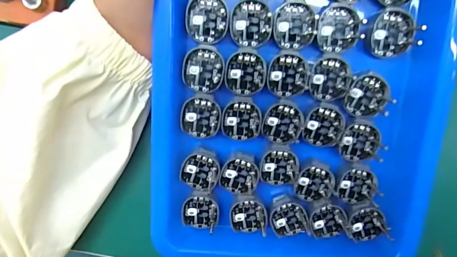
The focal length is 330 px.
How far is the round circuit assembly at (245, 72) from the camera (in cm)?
20.6
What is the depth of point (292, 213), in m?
0.225
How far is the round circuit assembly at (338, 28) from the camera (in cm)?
20.2
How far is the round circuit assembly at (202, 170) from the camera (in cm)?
22.2
